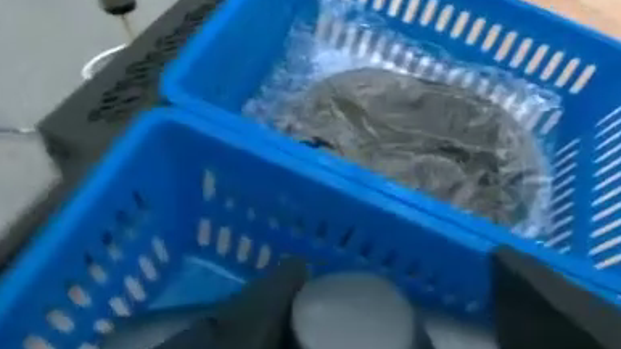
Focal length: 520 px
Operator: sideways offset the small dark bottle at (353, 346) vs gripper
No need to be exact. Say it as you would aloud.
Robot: left by one centimetre
